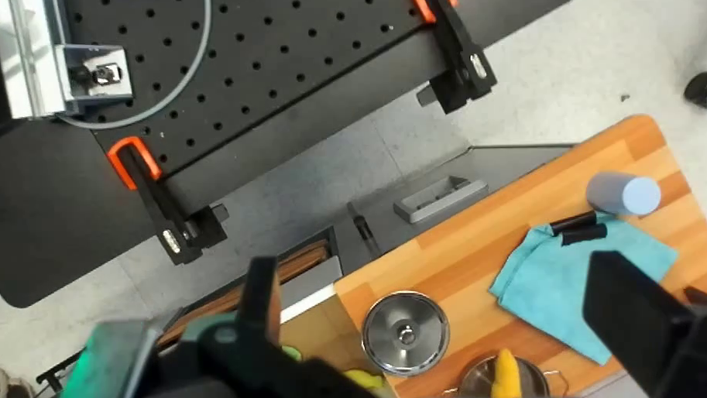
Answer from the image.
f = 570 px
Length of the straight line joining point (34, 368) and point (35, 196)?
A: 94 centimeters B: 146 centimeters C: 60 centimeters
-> A
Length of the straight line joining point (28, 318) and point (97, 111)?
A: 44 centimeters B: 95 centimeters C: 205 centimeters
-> B
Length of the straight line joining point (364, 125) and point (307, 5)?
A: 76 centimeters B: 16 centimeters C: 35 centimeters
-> A
